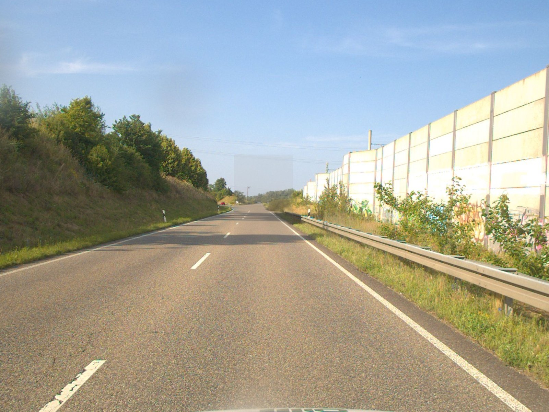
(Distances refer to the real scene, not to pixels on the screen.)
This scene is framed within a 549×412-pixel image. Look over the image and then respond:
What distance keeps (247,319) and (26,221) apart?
1750 centimetres

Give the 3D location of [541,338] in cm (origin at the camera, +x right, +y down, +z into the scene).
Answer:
(292, 138, 607)

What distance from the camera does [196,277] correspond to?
11388 mm

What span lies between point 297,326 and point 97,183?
35.0 metres

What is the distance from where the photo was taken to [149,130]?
220 feet

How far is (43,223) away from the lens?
23.2 metres

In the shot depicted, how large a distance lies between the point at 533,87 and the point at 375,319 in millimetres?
16563

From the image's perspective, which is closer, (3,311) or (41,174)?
(3,311)

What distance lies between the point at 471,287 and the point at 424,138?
26.8 m

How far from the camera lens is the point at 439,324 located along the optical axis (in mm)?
7137

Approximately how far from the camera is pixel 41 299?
865cm

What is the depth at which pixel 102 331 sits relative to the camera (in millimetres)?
6578

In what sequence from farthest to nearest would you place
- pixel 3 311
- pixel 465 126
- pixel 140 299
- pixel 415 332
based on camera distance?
pixel 465 126
pixel 140 299
pixel 3 311
pixel 415 332

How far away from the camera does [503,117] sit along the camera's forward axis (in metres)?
23.2

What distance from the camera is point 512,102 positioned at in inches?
881

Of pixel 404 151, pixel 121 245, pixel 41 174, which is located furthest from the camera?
pixel 404 151

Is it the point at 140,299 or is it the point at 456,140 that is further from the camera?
the point at 456,140

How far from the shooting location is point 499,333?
630cm

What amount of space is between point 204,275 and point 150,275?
3.69ft

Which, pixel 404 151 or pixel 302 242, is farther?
pixel 404 151

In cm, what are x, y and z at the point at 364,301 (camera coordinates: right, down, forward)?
(142, 145, 879)

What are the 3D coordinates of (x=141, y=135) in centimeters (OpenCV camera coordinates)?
(-1519, -768, 6330)

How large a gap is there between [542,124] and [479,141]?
6.11 meters
